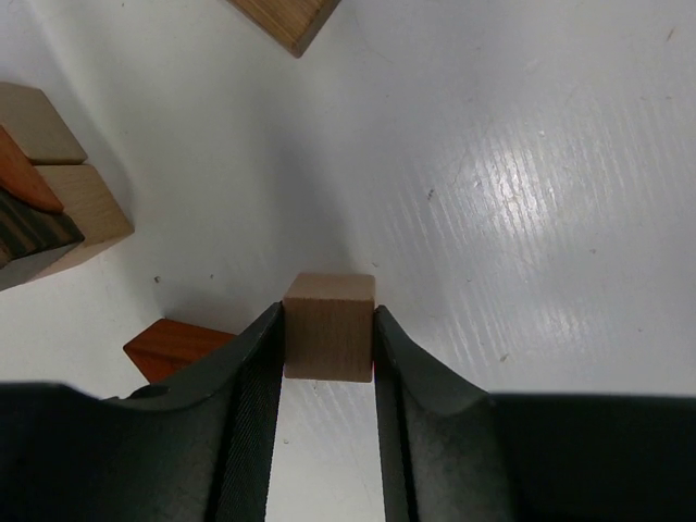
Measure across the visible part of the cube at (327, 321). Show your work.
True span ≈ 3.8 cm
Edge pixels: (325, 379), (329, 274)
Span in pixels = sqrt((329 - 325)^2 + (379 - 274)^2) = 105 px
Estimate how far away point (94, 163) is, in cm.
16.1
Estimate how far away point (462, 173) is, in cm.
15.3
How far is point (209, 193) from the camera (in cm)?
16.1
